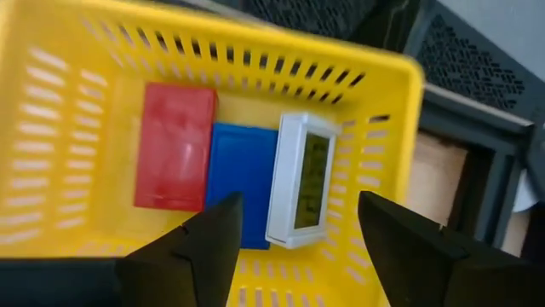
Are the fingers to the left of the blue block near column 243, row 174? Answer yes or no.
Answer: no
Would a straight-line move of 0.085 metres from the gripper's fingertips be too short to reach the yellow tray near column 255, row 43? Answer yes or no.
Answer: no
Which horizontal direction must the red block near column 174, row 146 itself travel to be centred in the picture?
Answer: right
